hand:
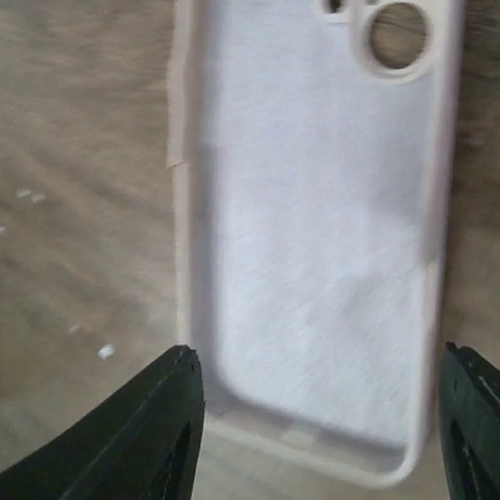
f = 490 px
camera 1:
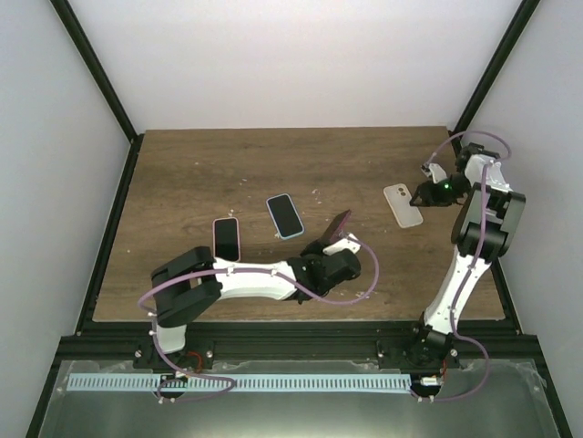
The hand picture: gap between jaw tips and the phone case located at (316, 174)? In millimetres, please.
58
